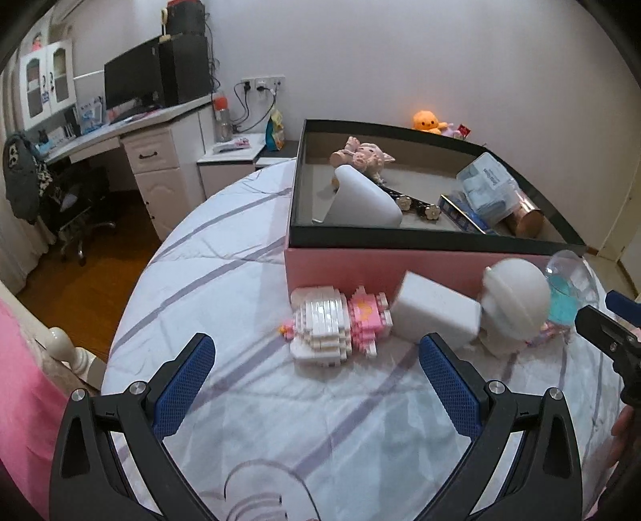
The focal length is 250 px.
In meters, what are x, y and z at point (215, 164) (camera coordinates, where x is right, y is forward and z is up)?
(-0.463, 1.025, 0.465)

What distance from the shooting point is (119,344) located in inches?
4.71

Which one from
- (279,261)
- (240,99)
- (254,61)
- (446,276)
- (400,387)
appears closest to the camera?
(400,387)

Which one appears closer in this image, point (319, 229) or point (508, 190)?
point (319, 229)

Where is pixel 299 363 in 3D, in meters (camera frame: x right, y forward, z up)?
(-0.008, 0.124, -0.053)

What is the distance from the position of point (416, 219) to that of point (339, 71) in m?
1.21

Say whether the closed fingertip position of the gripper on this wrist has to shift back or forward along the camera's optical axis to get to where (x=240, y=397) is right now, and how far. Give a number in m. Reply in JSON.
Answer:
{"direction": "back", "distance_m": 0.023}

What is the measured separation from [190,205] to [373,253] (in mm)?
1144

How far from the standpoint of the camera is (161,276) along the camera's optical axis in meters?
0.16

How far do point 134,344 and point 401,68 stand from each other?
1.44m

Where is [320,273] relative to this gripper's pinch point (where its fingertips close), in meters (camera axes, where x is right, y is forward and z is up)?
(0.003, 0.003, 0.030)

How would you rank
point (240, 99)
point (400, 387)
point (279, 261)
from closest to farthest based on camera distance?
1. point (400, 387)
2. point (279, 261)
3. point (240, 99)

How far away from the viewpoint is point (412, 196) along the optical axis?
24.8cm

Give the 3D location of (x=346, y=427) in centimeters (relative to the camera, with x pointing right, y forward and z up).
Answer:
(1.5, 9.9, -7.9)

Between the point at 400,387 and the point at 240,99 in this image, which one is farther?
the point at 240,99

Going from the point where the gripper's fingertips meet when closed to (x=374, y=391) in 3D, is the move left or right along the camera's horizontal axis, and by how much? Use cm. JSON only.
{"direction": "right", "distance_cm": 3.1}

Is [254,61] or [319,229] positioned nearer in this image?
[319,229]

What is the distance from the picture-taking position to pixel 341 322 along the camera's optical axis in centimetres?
11.8

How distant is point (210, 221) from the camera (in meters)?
0.21

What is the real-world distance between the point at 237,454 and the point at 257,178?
267mm

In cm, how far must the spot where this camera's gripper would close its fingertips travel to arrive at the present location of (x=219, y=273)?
8.1

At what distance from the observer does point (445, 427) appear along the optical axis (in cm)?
9.5

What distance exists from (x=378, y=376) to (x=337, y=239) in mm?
76

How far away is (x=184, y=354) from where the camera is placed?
84 millimetres

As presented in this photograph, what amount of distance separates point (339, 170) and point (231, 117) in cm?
137.1

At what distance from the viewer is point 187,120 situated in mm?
863

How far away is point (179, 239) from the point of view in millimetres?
192
